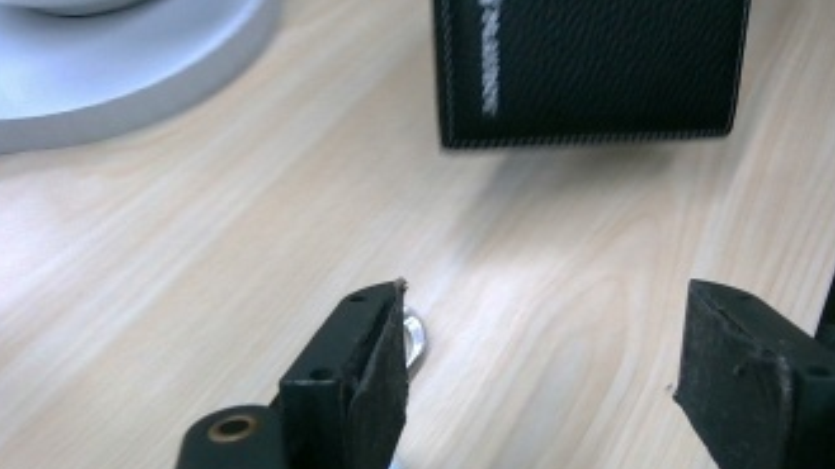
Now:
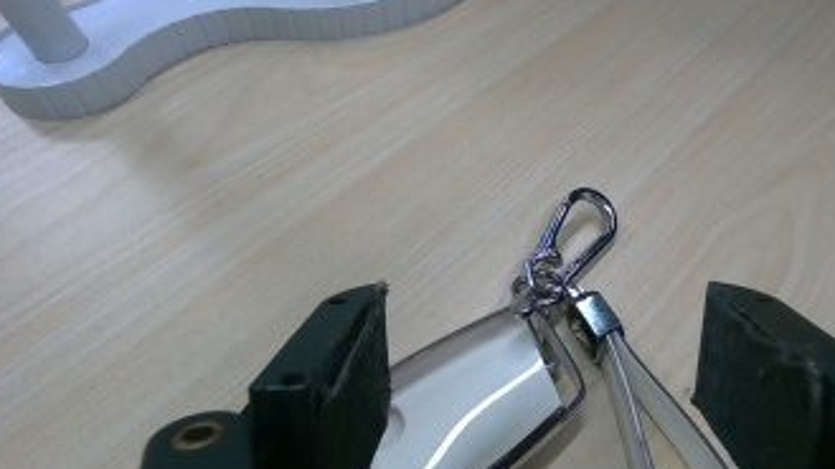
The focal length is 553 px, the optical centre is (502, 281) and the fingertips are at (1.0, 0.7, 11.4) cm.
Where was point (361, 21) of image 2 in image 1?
[124, 116]
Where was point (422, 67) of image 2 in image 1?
[200, 164]
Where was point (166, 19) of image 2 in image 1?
out of view
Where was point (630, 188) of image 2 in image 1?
[441, 285]
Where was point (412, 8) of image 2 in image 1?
[184, 90]
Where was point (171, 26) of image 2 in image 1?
out of view
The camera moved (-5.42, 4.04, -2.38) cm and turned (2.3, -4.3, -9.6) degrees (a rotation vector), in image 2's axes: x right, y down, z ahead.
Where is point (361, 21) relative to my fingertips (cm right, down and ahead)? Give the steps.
In image 1: (124, 116)
Lens distortion: small
With the camera's turn undone = (124, 116) rotated by (-2.3, 4.3, 9.6) degrees = (215, 93)
Shift in x = 215 − 361 = -146 px
Pixels from centre = 215 − 502 = -287 px
Depth = (focal length × move right − pixels from centre × move ahead) / shift = (553 × (-5.42) − (-287) × (-2.38)) / (-146) = (-2997.26 − 683.06) / (-146) = -3680.32 / (-146) = 25.2 cm
Right of the camera ≈ -6.5 cm
Down from the camera ≈ -12.0 cm
From the fingertips = (right, down, depth) − fingertips = (-6.5, -12.0, 25.2) − (1.0, 0.7, 11.4) = (-7.5, -12.7, 13.8) cm
Would the fingertips close on that exact spot? no
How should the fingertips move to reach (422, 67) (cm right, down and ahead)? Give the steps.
In image 1: (200, 164)
Lens distortion: small
With the camera's turn undone = (200, 164) rotated by (-2.3, 4.3, 9.6) degrees = (275, 148)
Shift in x = 275 − 422 = -147 px
Pixels from centre = 275 − 502 = -227 px
Depth = (focal length × move right − pixels from centre × move ahead) / shift = (553 × (-5.42) − (-227) × (-2.38)) / (-147) = (-2997.26 − 540.26) / (-147) = -3537.52 / (-147) = 24.1 cm
Right of the camera = (x − centre x) × depth / focal length = (422 − 502) × 24.1 / 553 = -3.5 cm
Down from the camera = (y − centre y) × depth / focal length = (67 − 281) × 24.1 / 553 = -9.3 cm
From the fingertips = (right, down, depth) − fingertips = (-3.5, -9.3, 24.1) − (1.0, 0.7, 11.4) = (-4.5, -10.0, 12.7) cm
Would the fingertips close on that exact spot? no
